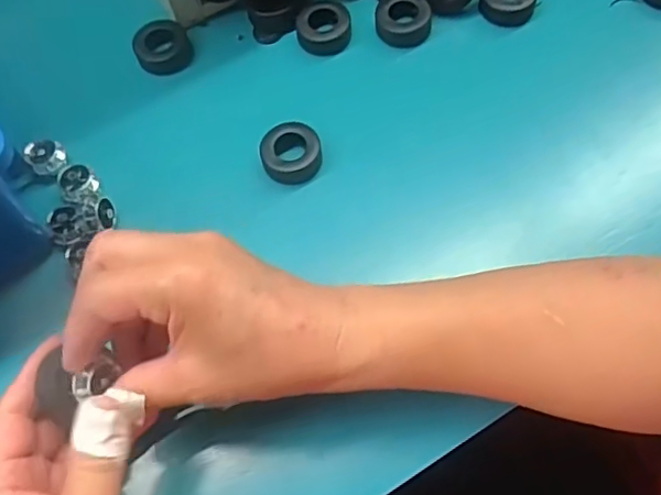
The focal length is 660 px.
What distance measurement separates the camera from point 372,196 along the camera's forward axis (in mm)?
418

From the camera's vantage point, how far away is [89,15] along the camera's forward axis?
0.507 metres

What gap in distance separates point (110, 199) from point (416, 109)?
21.1 cm

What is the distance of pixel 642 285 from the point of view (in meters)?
0.295

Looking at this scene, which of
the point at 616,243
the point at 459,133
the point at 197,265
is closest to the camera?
the point at 197,265

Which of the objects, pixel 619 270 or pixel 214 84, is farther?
pixel 214 84

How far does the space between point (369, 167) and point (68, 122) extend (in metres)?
0.207

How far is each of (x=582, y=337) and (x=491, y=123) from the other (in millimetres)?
191

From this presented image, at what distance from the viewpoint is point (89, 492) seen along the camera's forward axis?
0.271m

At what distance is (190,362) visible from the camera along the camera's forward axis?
0.940 ft

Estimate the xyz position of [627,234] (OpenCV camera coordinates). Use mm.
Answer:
(178, -8, 392)

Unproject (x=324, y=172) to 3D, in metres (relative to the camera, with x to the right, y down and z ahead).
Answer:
(-0.004, -0.049, 0.427)

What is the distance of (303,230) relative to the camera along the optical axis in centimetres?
41.0

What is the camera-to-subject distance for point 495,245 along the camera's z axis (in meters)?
0.396

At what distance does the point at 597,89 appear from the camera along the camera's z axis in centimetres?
44.9

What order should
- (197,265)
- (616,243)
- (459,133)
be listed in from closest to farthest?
(197,265)
(616,243)
(459,133)

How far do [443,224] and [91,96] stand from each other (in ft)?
0.859

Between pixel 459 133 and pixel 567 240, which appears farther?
pixel 459 133

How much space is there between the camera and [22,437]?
297 millimetres

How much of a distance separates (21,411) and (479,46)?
1.232 feet

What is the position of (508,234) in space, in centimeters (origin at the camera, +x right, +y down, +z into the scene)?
(10.9, -0.8, 39.9)

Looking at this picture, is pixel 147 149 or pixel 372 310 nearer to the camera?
pixel 372 310

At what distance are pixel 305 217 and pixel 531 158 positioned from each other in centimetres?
15.0
